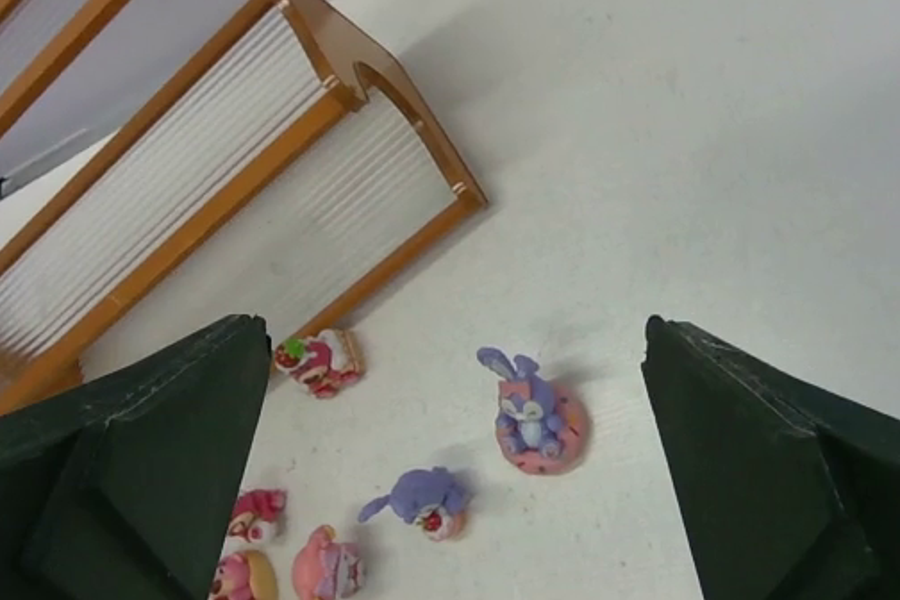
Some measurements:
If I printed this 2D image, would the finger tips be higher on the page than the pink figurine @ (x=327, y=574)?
Yes.

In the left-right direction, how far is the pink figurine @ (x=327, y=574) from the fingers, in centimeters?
Left: 8.6 cm.

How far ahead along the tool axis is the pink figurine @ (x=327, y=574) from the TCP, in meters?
Approximately 0.030 m.

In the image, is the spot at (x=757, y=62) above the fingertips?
Yes.

